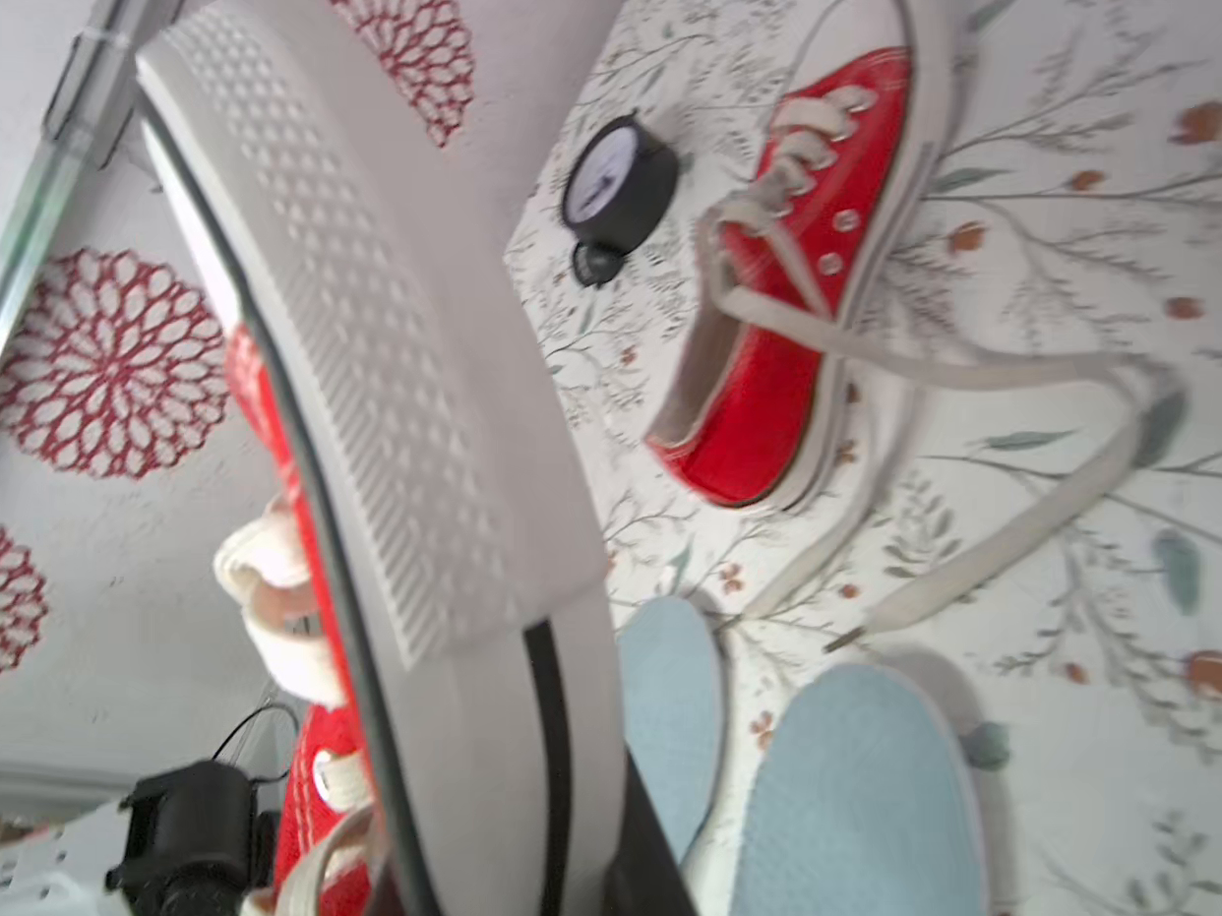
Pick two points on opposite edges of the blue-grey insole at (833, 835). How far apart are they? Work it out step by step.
Physical span ≈ 8.3 cm
Edges: (743, 835), (976, 835)
Apparent span = 976 - 743 = 233 px
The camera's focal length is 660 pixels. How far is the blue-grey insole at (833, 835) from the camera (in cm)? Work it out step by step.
Depth = focal length × physical span / apparent span = 660 × 8.3 / 233 = 23.5 cm
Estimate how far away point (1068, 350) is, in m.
0.23
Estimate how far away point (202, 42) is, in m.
0.06
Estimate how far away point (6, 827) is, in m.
0.68
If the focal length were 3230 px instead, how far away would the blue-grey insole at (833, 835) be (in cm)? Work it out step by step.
Depth = focal length × physical span / apparent span = 3230 × 8.3 / 233 = 115.1 cm
